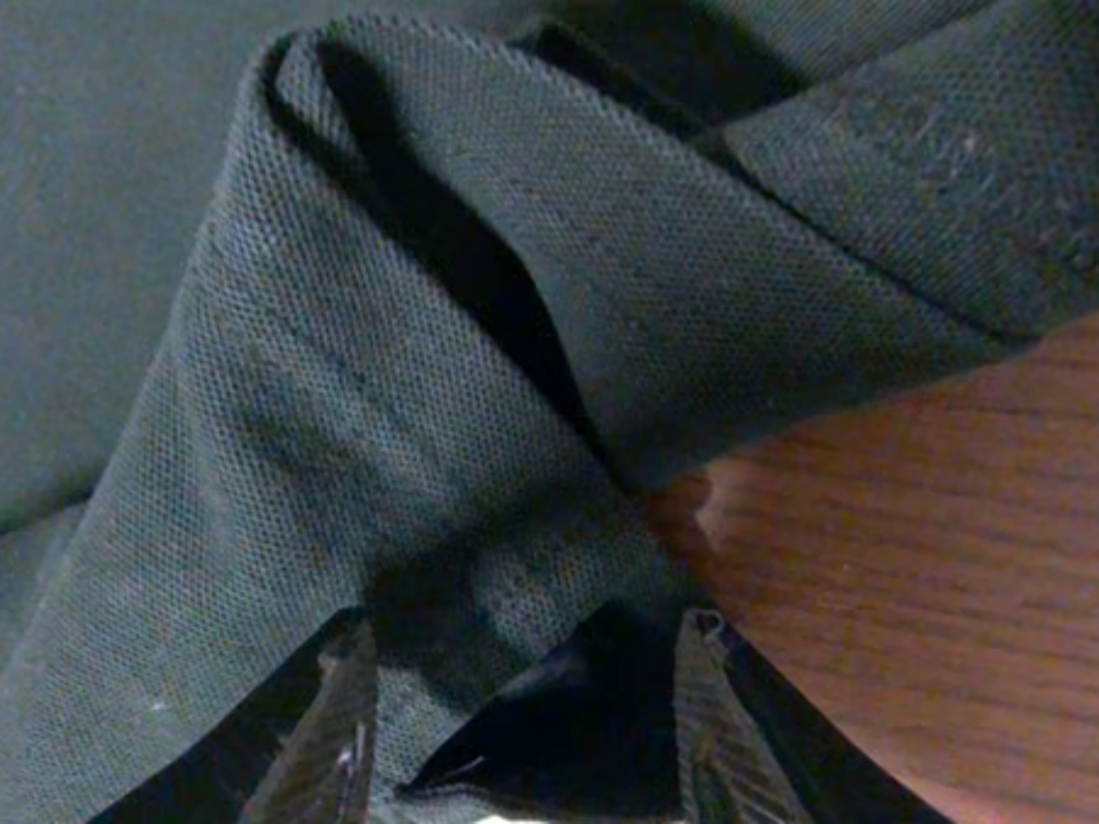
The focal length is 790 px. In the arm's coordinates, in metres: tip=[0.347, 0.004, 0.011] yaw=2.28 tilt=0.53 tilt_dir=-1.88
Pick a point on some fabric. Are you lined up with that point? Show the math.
Fabric: pixel (654, 193)
Spot straight below the gripper: (530, 663)
Error right in the picture: about 0.017 m
Error up in the picture: about 0.054 m
Picture right, in the arm's axes = (cos(yaw), sin(yaw)) = (cos(2.28), sin(2.28)) = (-0.651, 0.759)
Picture up, in the arm's axes = (-sin(yaw), cos(yaw)) = (-0.759, -0.651)
Move = error right * picture right + error up * picture up = 0.017 * (-0.651, 0.759) + 0.054 * (-0.759, -0.651) = (-0.052, -0.022) m
Target = tip + move = (0.347, 0.004) + (-0.052, -0.022) = (0.295, -0.018) m
Length of the move = sqrt((-0.052)^2 + (-0.022)^2) = 0.056 m
Lined up (within 0.02 m)? 0.056 >= 0.02, so no
